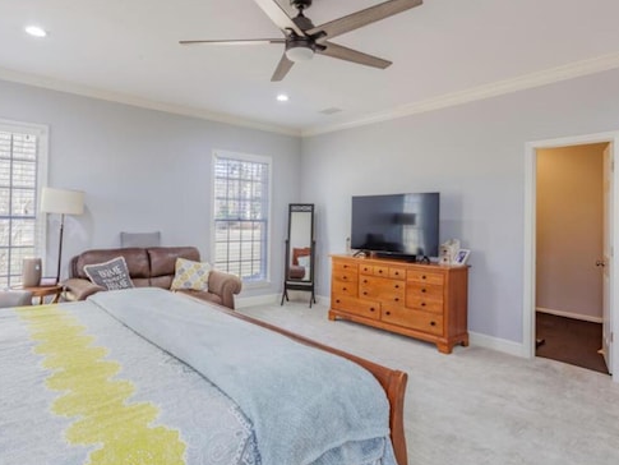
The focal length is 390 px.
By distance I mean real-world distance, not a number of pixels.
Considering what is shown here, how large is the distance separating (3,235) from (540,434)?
5.01 metres

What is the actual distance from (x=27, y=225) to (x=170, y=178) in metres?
1.70

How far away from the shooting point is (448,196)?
185 inches

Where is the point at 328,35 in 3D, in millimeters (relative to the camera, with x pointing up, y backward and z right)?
(1217, -2384, 115)

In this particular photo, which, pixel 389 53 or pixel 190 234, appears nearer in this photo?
pixel 389 53

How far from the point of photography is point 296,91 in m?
4.44

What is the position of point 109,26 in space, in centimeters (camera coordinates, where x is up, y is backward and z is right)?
(159, -291, -155)

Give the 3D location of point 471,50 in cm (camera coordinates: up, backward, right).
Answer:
(155, -336, 138)

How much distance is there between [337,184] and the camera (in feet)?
19.6

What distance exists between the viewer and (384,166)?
5.32 meters

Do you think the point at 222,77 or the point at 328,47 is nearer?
the point at 328,47

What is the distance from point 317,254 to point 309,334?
1.86m

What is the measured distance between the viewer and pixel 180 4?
8.61 feet

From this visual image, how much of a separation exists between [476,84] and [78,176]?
14.9 ft

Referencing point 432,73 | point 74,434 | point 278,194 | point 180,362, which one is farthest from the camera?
point 278,194

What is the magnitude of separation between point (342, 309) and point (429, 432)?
8.68 feet

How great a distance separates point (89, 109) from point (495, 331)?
5.19 m

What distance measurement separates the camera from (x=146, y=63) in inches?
143

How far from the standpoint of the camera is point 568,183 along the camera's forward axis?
5.87m

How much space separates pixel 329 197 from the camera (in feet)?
20.0

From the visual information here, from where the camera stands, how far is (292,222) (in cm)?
631

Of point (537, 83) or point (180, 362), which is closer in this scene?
point (180, 362)

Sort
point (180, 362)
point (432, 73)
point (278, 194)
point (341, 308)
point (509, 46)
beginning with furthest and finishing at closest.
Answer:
point (278, 194), point (341, 308), point (432, 73), point (509, 46), point (180, 362)
